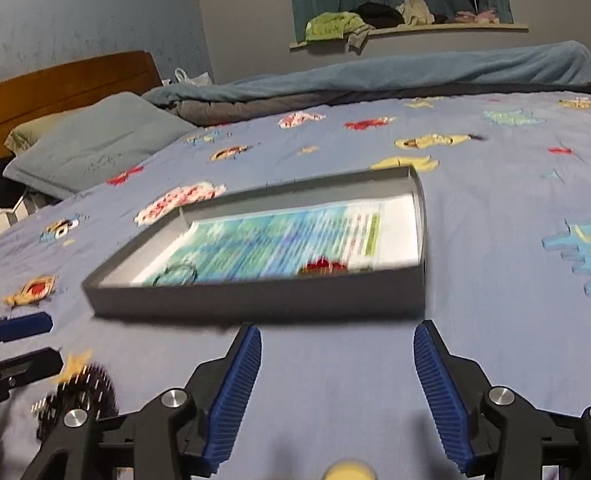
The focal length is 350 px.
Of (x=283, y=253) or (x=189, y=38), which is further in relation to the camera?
(x=189, y=38)

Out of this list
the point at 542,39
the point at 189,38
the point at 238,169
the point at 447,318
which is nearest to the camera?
the point at 447,318

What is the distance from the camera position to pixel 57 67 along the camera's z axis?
118.0 centimetres

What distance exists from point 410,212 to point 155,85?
1922 millimetres

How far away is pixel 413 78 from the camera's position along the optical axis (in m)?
1.042

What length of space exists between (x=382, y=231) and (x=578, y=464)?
256 mm

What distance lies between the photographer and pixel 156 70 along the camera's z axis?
178.5cm

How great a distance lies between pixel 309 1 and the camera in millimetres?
2059

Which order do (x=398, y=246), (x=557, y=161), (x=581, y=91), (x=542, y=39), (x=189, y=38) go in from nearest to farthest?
(x=398, y=246) → (x=557, y=161) → (x=581, y=91) → (x=542, y=39) → (x=189, y=38)

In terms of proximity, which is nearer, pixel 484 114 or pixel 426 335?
pixel 426 335

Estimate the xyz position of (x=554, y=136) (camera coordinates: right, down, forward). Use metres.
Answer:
(0.414, -0.172, 0.436)

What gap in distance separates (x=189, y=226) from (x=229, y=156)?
0.403m

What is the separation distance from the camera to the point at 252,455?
143 mm

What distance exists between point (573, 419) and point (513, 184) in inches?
12.61

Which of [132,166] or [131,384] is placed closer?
[131,384]

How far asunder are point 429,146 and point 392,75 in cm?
70.9

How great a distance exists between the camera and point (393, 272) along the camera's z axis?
0.590ft

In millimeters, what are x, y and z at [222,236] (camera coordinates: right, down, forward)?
(-80, -4, 379)

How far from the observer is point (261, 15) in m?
2.112

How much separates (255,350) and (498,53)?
125.3 centimetres

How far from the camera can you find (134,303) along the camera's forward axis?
0.838 feet

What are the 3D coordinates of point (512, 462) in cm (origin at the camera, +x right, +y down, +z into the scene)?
(4.1, 4.4, 4.8)

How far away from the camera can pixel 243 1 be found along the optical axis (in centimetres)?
209.0
